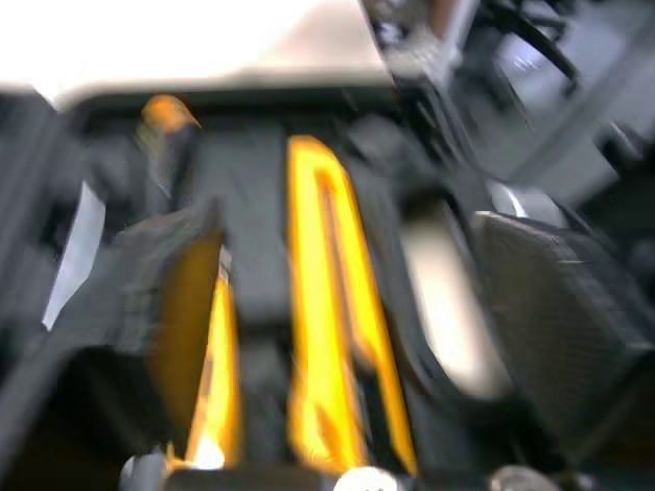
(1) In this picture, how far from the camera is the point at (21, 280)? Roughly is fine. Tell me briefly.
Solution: 17cm or so.
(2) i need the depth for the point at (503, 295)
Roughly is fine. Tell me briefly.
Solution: Approximately 9cm.
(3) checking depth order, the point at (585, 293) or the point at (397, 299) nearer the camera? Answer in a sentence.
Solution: I'd say the point at (585, 293).
